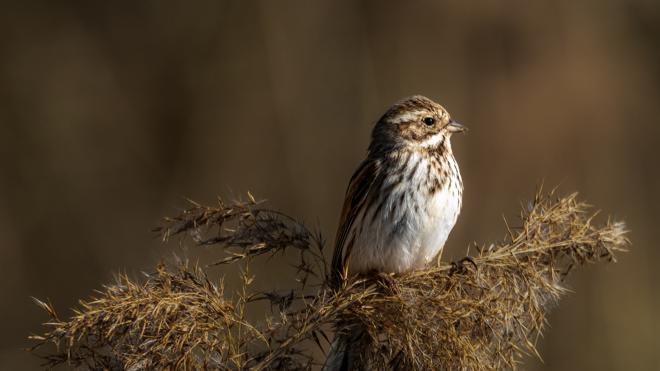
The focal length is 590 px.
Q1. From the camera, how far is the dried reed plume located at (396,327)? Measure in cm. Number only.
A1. 20.7

